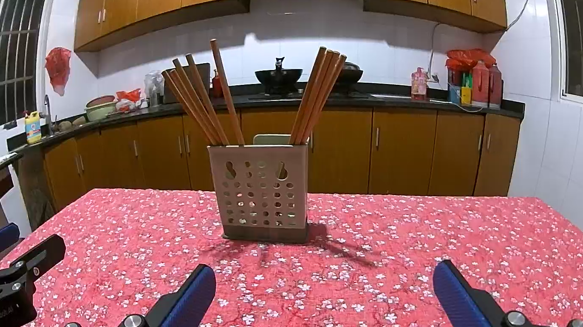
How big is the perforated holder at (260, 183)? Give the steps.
Physical size ≈ 15.5 cm
Edges: (257, 136), (257, 240)
Size in pixels = 240 − 136 = 104 px
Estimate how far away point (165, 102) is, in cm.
179.5
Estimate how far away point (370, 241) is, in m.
0.382
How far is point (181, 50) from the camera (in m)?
1.715
